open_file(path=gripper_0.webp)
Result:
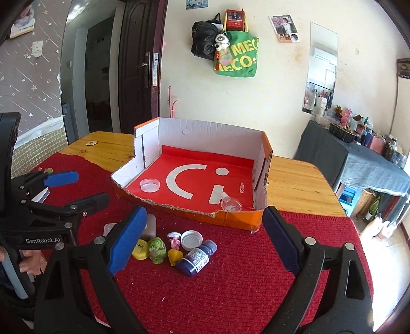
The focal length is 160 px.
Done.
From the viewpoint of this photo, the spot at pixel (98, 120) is 85.7 inches away.
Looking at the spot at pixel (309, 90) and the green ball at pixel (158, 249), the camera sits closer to the green ball at pixel (158, 249).
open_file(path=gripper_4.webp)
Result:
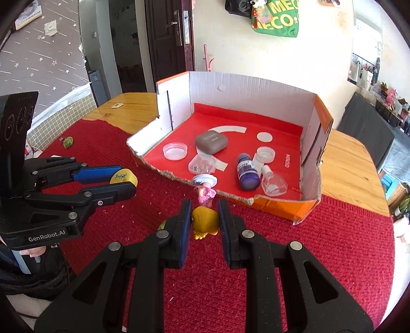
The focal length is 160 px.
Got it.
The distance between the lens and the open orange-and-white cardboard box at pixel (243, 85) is 11.5 inches.
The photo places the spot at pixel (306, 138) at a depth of 10.2 inches.
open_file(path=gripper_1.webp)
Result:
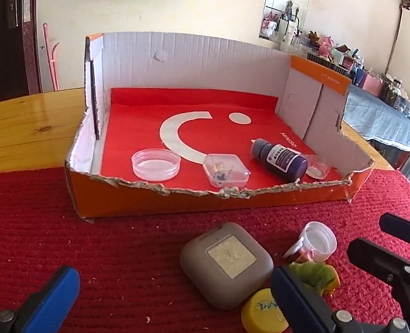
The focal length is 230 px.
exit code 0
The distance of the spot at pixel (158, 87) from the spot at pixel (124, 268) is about 9.8 inches.
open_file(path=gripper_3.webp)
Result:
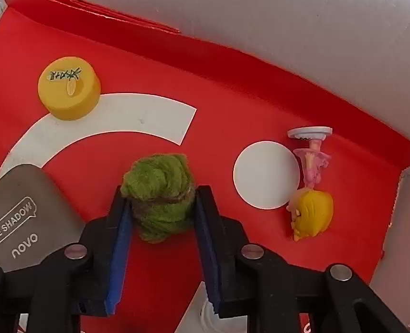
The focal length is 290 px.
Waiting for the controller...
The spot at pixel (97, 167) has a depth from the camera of 5.5 inches.
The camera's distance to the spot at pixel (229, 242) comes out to 3.6 inches.
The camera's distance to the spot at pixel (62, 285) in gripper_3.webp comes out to 2.5 inches.
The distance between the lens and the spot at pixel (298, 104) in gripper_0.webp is 45.6 inches.
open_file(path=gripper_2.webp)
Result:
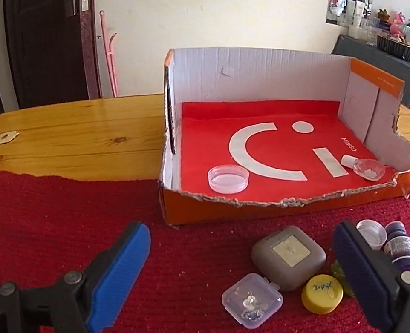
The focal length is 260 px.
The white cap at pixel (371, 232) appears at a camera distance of 7.6 inches.
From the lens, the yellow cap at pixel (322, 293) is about 6.1 inches away.
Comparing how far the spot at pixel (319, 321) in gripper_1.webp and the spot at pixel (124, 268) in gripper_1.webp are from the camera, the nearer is the spot at pixel (319, 321) in gripper_1.webp.
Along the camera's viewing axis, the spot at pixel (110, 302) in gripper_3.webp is 2.7 inches out.
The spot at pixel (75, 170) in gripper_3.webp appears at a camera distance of 5.5 inches.
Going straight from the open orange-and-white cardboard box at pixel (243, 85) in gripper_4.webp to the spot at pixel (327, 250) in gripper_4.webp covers 12.9 inches.
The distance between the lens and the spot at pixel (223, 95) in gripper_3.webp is 6.1 inches.
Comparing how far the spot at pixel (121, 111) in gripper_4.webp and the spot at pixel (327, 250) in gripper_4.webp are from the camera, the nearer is the spot at pixel (327, 250) in gripper_4.webp.
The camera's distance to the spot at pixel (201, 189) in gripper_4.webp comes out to 4.9 inches.
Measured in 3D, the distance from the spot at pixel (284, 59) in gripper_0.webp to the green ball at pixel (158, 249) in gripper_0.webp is 59.1 inches.
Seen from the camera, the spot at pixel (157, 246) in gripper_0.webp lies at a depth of 6.9 inches.
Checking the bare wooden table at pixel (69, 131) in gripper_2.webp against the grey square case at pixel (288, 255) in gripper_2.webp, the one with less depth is the grey square case.
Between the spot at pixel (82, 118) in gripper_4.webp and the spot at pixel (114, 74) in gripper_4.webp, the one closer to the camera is the spot at pixel (82, 118) in gripper_4.webp.
